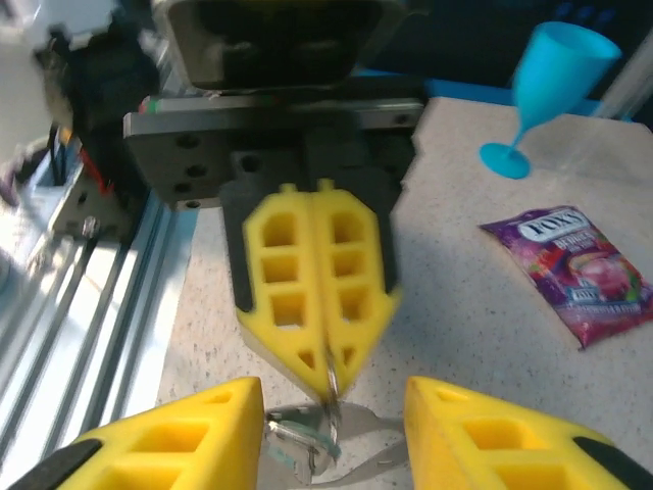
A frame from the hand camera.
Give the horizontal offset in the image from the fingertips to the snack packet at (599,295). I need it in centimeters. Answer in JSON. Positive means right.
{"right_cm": 26.3}
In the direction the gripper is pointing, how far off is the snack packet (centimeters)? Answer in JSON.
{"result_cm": 26.0}
